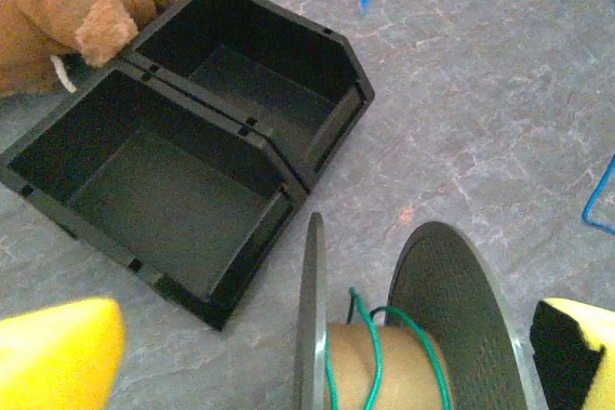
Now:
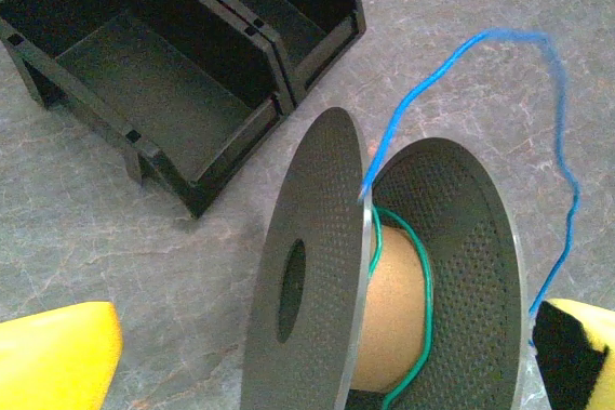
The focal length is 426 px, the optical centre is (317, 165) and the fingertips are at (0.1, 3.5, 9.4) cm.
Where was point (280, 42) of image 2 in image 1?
[278, 133]
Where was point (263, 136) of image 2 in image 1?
[279, 229]
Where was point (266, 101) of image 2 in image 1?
[275, 194]
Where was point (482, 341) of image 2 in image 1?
out of view
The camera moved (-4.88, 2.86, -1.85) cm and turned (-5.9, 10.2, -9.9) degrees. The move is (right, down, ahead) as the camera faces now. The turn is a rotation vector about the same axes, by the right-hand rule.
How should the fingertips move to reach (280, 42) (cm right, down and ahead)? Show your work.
Match in image 1: (278, 133)
Lens distortion: small
Without the rotation = (278, 133) rotated by (5.9, -10.2, 9.9) degrees = (209, 73)
Disparity in x = 209 - 280 = -71 px
Pixels from centre = 209 - 317 = -108 px
Depth = (focal length · move right - pixels from centre · move ahead) / disparity = (426 · (-4.88) - (-108) · (-1.85)) / (-71) = (-2078.88 - 199.8) / (-71) = -2278.68 / (-71) = 32.1 cm
Right of the camera = (x - centre x) · depth / focal length = (280 - 317) · 32.1 / 426 = -2.8 cm
Down from the camera = (y - centre y) · depth / focal length = (42 - 165) · 32.1 / 426 = -9.3 cm
From the fingertips = (right, down, depth) - fingertips = (-2.8, -9.3, 32.1) - (0.1, 3.5, 9.4) = (-2.9, -12.8, 22.7) cm
Between the fingers? no
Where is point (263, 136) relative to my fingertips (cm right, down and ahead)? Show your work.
Match in image 1: (279, 229)
Lens distortion: small
Without the rotation = (279, 229) rotated by (5.9, -10.2, 9.9) degrees = (194, 172)
Disparity in x = 194 - 263 = -69 px
Pixels from centre = 194 - 317 = -123 px
Depth = (focal length · move right - pixels from centre · move ahead) / disparity = (426 · (-4.88) - (-123) · (-1.85)) / (-69) = (-2078.88 - 227.55) / (-69) = -2306.43 / (-69) = 33.4 cm
Right of the camera = (x - centre x) · depth / focal length = (263 - 317) · 33.4 / 426 = -4.2 cm
Down from the camera = (y - centre y) · depth / focal length = (136 - 165) · 33.4 / 426 = -2.3 cm
From the fingertips = (right, down, depth) - fingertips = (-4.2, -2.3, 33.4) - (0.1, 3.5, 9.4) = (-4.3, -5.8, 24.0) cm
Between the fingers? no
